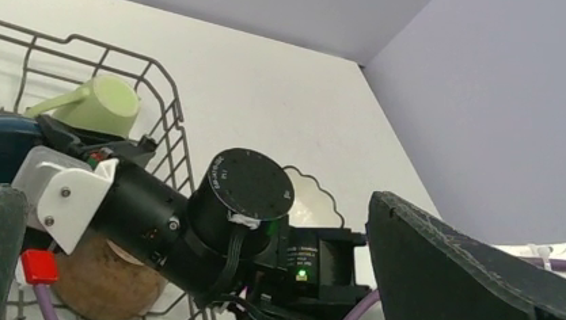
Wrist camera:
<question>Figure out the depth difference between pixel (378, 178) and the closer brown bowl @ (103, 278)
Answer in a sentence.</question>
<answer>Pixel (378, 178) is farther by 497 millimeters.</answer>
